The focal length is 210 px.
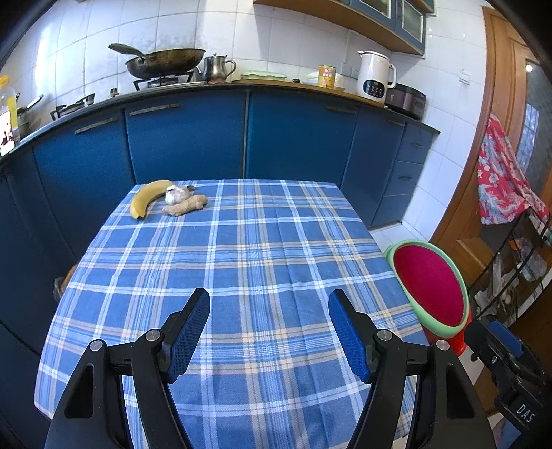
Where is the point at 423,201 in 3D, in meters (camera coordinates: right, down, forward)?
(1.081, -0.242, 1.214)

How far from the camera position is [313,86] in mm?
592

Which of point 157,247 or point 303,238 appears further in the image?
point 303,238

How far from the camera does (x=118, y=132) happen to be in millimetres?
453

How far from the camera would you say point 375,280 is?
0.305 metres

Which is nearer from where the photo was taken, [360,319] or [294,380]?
[360,319]

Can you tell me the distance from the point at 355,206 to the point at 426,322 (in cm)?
91.3

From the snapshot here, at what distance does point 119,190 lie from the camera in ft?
1.843

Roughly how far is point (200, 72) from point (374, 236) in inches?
55.03

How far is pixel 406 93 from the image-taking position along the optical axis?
0.894 meters

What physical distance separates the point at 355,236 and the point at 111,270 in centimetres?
43.6

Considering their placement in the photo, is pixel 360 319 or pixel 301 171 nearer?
pixel 360 319

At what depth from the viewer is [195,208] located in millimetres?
403

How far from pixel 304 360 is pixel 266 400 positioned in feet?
0.205

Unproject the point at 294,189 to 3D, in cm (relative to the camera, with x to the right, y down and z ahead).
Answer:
(5.7, -11.1, 50.4)

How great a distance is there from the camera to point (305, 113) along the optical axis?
0.655 metres

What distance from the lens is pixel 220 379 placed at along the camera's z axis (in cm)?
18.1
